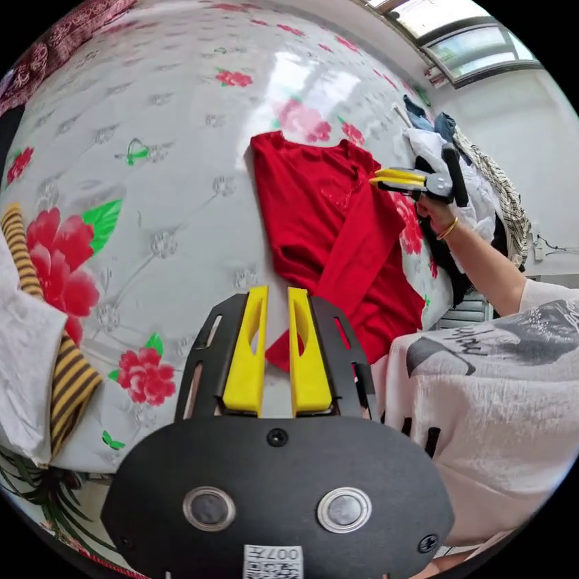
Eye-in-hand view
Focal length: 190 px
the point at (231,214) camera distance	0.218 m
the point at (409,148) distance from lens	0.484 m
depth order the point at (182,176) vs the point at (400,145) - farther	the point at (400,145)
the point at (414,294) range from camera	0.386 m
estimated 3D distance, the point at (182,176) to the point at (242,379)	0.239 m
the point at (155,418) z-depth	0.160 m
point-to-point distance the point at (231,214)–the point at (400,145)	0.616 m
